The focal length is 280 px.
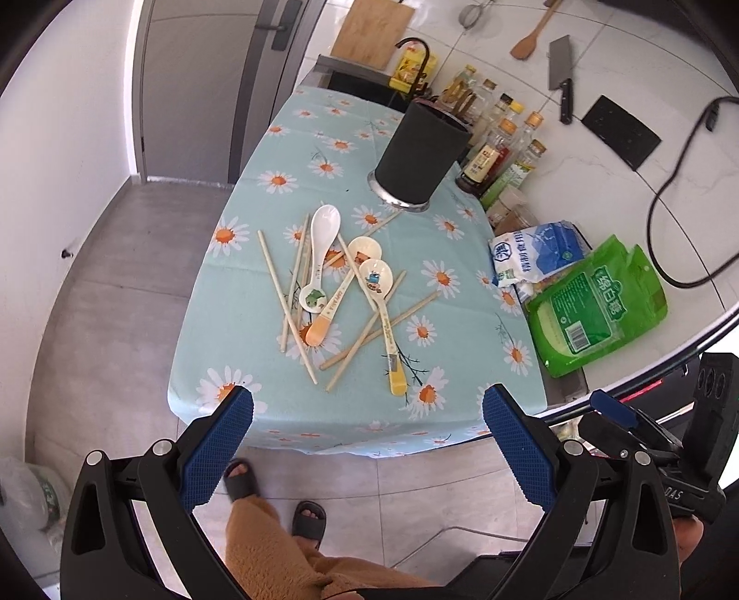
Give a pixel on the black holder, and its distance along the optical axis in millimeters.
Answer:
(420, 157), 378 millimeters

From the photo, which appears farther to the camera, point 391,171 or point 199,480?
point 391,171

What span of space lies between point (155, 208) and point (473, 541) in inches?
96.85

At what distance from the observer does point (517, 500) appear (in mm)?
1167

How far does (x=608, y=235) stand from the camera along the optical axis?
341 mm

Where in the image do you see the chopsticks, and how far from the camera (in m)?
(287, 311), 0.271 m

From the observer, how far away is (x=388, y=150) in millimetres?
410

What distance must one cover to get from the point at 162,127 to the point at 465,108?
1535 mm

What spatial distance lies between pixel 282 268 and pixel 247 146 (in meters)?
1.411

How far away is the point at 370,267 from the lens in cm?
33.6

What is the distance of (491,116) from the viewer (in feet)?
1.818

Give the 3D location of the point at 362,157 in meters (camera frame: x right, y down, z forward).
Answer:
(-0.017, -0.294, 0.500)

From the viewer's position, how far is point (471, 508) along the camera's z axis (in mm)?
1073

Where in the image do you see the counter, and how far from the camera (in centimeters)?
(462,296), 39.3 centimeters

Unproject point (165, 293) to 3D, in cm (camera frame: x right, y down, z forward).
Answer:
(-93.8, -7.1, 105.5)

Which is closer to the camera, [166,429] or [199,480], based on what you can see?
[199,480]

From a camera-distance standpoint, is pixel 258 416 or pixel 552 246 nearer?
pixel 258 416

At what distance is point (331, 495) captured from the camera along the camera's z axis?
922 mm

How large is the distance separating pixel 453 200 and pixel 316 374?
45.9cm

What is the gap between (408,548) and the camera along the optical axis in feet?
2.917
